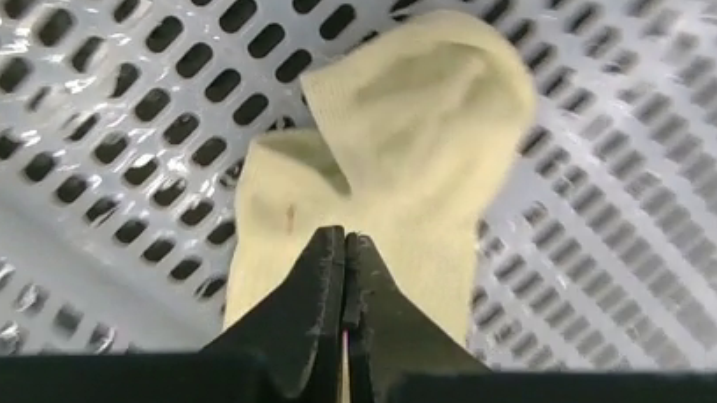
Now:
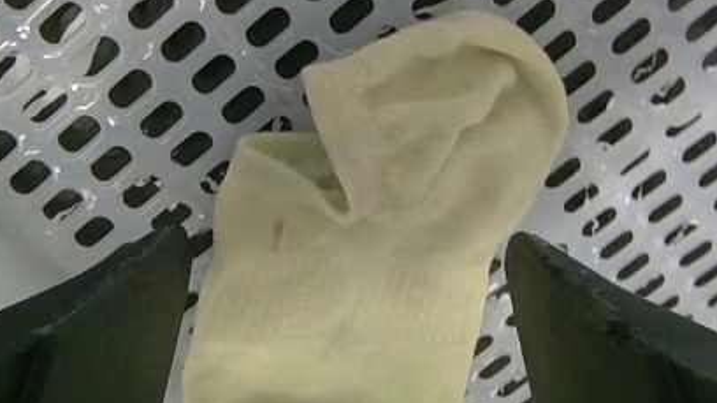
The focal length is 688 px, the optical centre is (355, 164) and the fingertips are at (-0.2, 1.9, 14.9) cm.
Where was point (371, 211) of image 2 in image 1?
[370, 192]
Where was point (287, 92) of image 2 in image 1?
[287, 95]
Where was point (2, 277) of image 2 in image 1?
[54, 277]
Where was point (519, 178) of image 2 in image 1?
[495, 151]
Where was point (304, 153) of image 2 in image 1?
[309, 148]
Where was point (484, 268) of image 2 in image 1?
[470, 231]
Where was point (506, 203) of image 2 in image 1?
[486, 173]
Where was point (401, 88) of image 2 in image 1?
[387, 85]
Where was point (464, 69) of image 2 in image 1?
[440, 62]
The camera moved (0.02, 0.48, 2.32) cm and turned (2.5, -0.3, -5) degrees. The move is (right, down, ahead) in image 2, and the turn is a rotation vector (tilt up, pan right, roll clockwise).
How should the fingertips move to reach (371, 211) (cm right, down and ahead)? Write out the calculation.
In image 1: (370, 192)
Lens distortion: small, but the point shifts too little to triangulate reliably
Depth ≈ 14.9 cm
Right of the camera = (x - centre x) × depth / focal length = (371 - 355) × 14.9 / 688 = 0.3 cm
Down from the camera = (y - centre y) × depth / focal length = (211 - 164) × 14.9 / 688 = 1.0 cm
Offset = (right, down, depth) - fingertips = (0.3, 1.0, 14.9) - (-0.2, 1.9, 14.9) = (0.5, -0.9, 0.0) cm
Would closing now pinch that exact spot? maybe
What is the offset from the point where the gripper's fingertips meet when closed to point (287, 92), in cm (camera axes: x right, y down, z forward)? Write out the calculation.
In image 1: (287, 95)
Lens distortion: small
With the camera's turn undone = (287, 95) rotated by (-2.5, 0.3, 5) degrees = (296, 120)
Disparity in y = 120 - 92 = 28 px
Pixels from centre = 120 - 164 = -44 px
Depth = (focal length × move down - pixels from centre × move ahead) / disparity = (688 × 0.48 - (-44) × 2.32) / 28 = (330.24 - (-102.08)) / 28 = 432.32 / 28 = 15.4 cm
Right of the camera = (x - centre x) × depth / focal length = (287 - 355) × 15.4 / 688 = -1.5 cm
Down from the camera = (y - centre y) × depth / focal length = (92 - 164) × 15.4 / 688 = -1.6 cm
Offset = (right, down, depth) - fingertips = (-1.5, -1.6, 15.4) - (-0.2, 1.9, 14.9) = (-1.3, -3.5, 0.5) cm
Would closing now pinch that exact spot? no
